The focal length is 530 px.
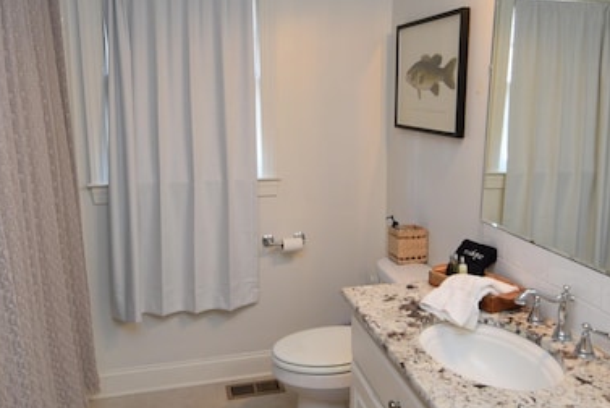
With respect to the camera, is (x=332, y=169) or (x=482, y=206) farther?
(x=332, y=169)

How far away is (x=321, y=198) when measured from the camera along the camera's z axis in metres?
2.95

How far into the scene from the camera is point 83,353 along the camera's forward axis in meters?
2.48

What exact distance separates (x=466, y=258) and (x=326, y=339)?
804 millimetres

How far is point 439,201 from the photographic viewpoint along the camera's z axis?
2382 mm

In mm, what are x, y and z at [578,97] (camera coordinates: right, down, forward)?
(812, -315, 1537)

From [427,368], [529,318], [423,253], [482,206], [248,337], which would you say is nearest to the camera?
[427,368]

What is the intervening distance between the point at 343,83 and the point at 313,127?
288 millimetres

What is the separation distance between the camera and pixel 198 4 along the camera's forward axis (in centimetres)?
257

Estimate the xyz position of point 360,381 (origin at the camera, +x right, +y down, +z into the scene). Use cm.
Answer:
(19, 61, 186)

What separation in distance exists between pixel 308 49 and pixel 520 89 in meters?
1.27

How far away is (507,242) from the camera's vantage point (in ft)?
6.12

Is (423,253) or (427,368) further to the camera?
(423,253)

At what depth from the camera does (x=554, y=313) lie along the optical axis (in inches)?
63.9

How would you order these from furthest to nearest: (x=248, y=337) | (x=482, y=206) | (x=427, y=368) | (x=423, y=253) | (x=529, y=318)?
1. (x=248, y=337)
2. (x=423, y=253)
3. (x=482, y=206)
4. (x=529, y=318)
5. (x=427, y=368)

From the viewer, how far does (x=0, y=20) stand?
1.67m

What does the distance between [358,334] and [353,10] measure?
1743 mm

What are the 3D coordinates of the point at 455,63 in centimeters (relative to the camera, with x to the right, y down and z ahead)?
(61, -57, 213)

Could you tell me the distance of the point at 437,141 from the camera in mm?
2368

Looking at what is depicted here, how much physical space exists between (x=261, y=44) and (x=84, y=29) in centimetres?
82

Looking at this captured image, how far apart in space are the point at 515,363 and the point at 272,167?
1652 millimetres

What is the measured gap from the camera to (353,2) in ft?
9.07
